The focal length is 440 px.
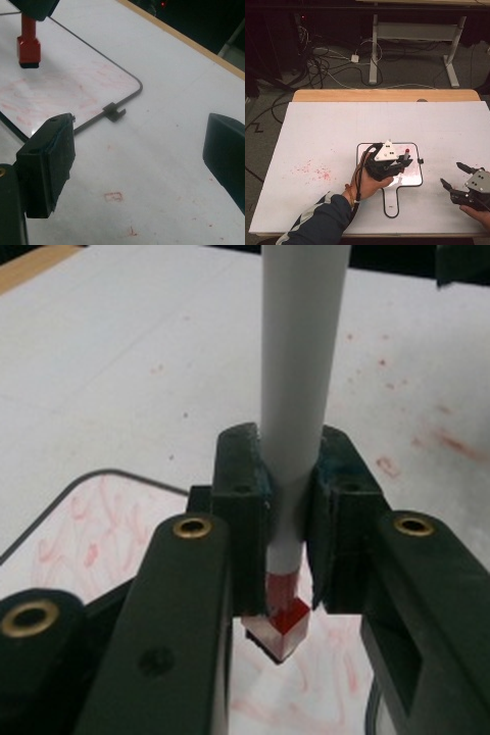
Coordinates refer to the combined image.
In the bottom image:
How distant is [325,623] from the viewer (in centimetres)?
16.9

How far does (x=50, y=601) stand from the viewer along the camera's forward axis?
0.062 metres

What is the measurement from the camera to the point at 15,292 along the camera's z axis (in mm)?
385

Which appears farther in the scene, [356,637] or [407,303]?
[407,303]

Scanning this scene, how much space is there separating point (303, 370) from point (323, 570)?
3.8 cm

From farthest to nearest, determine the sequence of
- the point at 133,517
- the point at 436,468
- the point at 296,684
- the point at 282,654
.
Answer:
the point at 436,468 → the point at 133,517 → the point at 296,684 → the point at 282,654

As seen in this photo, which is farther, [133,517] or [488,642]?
[133,517]

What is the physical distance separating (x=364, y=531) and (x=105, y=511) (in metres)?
0.156

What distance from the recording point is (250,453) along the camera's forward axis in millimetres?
94

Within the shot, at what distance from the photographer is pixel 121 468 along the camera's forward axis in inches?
9.26

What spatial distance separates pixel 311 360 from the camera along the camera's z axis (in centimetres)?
7.2

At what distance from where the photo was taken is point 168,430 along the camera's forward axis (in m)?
0.256

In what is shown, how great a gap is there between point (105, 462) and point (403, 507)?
0.155 m

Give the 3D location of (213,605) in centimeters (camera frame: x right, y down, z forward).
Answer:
(-0.4, 1.5, 5.8)

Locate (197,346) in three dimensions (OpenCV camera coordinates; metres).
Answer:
(-0.034, -0.104, 0.320)

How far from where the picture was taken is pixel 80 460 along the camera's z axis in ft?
0.786

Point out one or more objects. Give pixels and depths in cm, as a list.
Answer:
- board (99, 541): 19.7 cm
- white marker (296, 399): 7.7 cm

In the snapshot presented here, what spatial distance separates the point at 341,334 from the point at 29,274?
1.005ft
